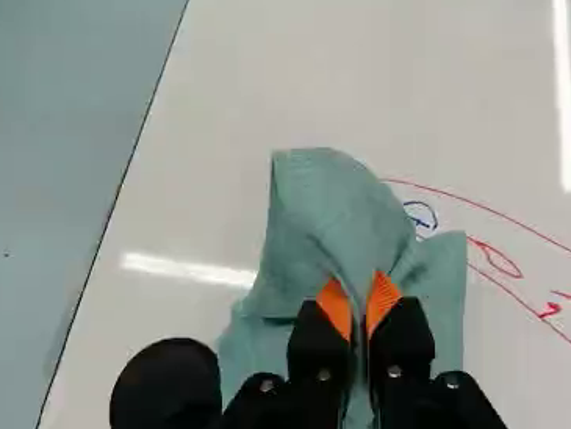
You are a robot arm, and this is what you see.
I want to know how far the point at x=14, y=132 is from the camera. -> 152.7cm.
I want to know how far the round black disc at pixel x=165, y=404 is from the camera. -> 29.4cm.
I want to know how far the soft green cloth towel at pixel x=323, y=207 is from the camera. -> 18.7cm.
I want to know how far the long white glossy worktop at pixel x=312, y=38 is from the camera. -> 42.2cm.
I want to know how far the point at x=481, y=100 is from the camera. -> 35.5cm.
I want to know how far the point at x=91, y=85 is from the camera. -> 155.5cm.
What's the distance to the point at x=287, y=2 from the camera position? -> 45.0cm.
